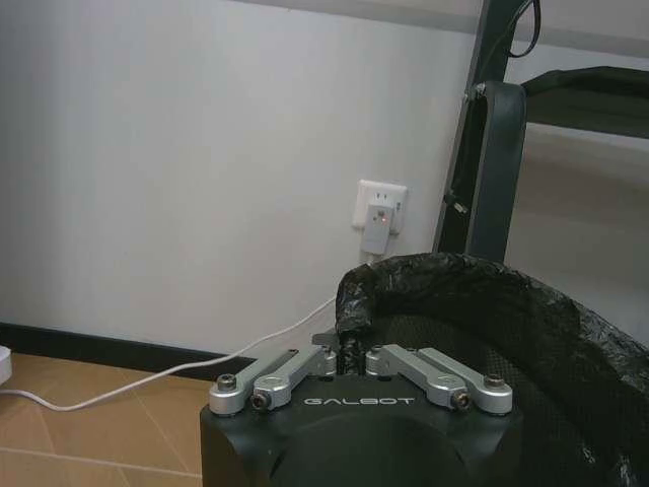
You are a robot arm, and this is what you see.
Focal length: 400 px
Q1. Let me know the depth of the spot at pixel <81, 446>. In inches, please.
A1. 23in.

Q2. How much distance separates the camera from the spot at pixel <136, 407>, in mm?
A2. 694mm.

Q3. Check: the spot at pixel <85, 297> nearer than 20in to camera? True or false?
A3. False.

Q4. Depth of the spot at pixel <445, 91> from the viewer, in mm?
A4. 663mm.

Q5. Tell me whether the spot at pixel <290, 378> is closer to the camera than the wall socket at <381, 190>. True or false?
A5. True.

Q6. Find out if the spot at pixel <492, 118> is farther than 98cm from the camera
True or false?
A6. False.

